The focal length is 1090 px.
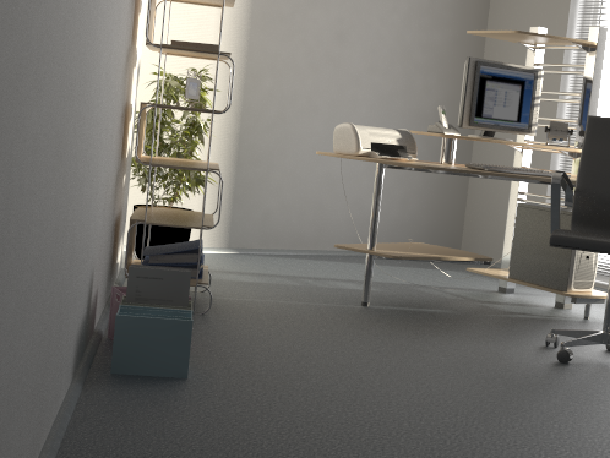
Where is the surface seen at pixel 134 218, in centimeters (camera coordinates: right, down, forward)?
(-73, -4, 472)

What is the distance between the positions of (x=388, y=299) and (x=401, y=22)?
97.5 inches

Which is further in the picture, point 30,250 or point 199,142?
point 199,142

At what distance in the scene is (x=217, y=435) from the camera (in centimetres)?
300

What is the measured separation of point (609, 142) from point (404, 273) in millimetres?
2204

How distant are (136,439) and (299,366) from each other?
3.62 ft

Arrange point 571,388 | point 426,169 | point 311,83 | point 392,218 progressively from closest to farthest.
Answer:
point 571,388 < point 426,169 < point 311,83 < point 392,218

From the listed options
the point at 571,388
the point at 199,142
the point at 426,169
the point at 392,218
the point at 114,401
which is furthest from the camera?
the point at 392,218

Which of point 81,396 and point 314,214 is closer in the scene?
point 81,396

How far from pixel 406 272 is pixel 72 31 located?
4555 mm

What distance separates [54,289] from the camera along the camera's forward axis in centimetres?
261

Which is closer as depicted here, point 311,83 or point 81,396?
point 81,396

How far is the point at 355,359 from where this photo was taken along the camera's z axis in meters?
4.13

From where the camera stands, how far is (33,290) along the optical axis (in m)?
2.23

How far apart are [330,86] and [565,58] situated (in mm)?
1589

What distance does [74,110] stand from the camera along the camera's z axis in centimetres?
266

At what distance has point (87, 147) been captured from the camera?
310 cm

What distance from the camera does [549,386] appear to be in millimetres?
3989

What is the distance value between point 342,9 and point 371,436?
4.48m

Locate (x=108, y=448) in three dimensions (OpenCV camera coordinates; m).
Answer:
(-0.50, 0.56, 2.80)

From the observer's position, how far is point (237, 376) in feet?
12.1

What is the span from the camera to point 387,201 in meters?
7.53

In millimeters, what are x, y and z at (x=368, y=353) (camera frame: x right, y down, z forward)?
(249, 489, 4270)
